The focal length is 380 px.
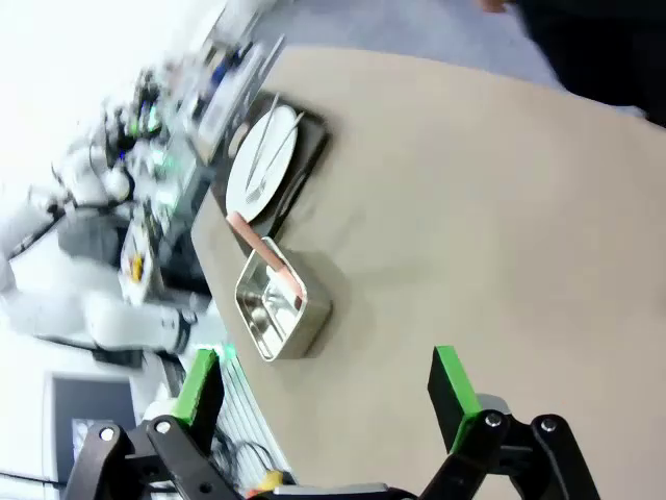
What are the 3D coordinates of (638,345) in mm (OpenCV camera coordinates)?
(239, 70, 222)

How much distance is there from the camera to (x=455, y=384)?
108 mm

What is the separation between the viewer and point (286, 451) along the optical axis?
50.5 centimetres

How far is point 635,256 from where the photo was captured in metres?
0.241

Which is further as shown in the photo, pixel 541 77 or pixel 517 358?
pixel 541 77

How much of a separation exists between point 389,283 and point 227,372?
712 millimetres

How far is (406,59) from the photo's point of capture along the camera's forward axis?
0.525m

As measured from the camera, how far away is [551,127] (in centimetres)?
32.6

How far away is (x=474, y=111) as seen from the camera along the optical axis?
408 millimetres

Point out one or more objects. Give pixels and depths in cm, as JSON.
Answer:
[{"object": "plate", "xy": [261, 160], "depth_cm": 77.2}, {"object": "table", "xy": [468, 188], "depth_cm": 39.0}]

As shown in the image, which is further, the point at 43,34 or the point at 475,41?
the point at 43,34

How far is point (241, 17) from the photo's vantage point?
3.980 metres

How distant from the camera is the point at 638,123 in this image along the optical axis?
25.2 cm

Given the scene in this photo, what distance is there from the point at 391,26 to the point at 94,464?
8.522 ft

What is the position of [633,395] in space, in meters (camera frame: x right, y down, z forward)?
(0.233, 0.108, 0.213)

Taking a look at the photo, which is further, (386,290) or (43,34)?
(43,34)

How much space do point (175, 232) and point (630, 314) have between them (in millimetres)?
2079

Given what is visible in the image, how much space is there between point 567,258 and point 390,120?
0.326 metres
